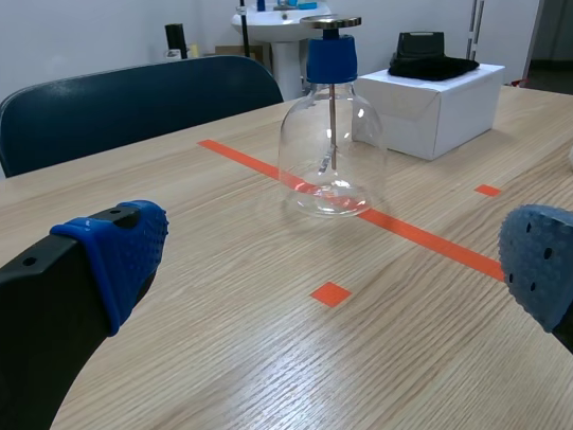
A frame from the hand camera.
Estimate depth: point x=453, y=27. ~262.9cm.
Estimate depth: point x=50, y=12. ~139.4cm.
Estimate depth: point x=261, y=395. ~22.4cm.
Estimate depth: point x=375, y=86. ~48.8cm.
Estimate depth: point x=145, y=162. ~52.1cm.
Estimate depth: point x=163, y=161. ~52.1cm.
